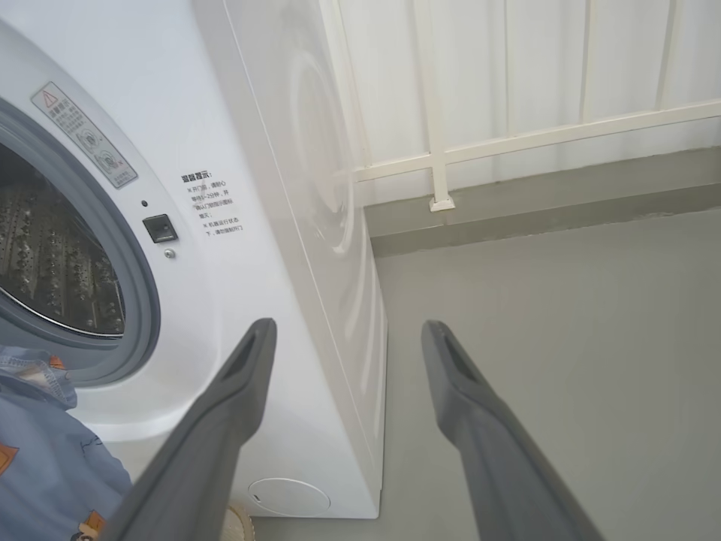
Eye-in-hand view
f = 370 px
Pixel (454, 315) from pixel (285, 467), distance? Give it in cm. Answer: 55.8 cm
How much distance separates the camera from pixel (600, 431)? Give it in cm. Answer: 54.4 cm
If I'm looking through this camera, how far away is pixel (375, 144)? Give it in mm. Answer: 1179 mm
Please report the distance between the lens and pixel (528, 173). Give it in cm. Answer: 124.2 cm
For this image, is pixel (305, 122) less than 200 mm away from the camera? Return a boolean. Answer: false
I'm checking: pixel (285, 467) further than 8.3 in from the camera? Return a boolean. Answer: true
